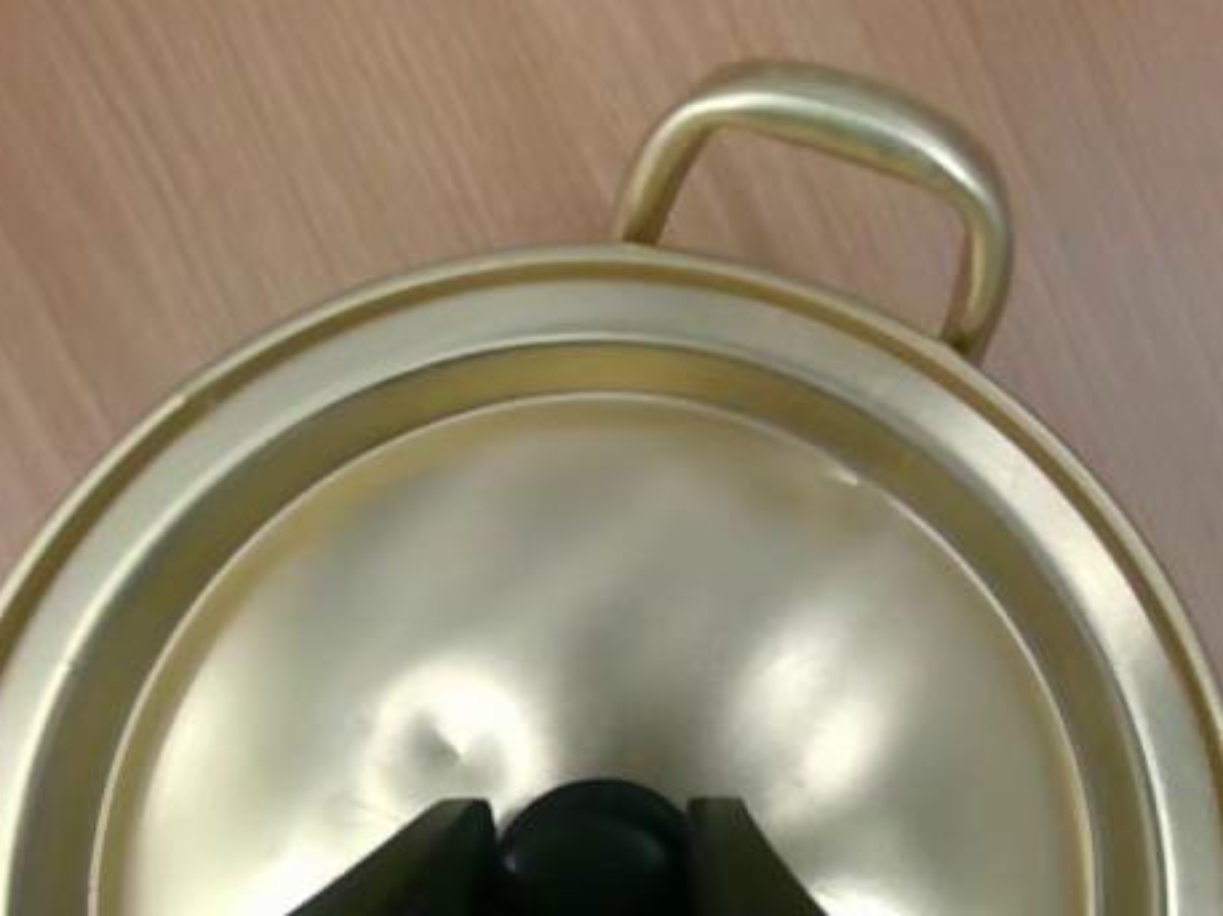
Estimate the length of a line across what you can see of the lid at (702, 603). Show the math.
True size ≈ 16.0 cm
Edge pixels: (39, 541), (1201, 650)
Size in the image = √((1201 − 39)² + (650 − 541)²) = 1167 px
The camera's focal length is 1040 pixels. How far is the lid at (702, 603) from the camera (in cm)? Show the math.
Distance = focal length × true size ÷ size in the image = 1040 × 16.0 ÷ 1167 = 14.3 cm
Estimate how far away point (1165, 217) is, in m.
0.220
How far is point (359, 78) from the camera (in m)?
0.215
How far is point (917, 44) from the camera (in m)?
0.219
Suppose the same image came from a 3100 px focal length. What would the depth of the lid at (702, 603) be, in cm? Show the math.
Distance = focal length × true size ÷ size in the image = 3100 × 16.0 ÷ 1167 = 42.5 cm
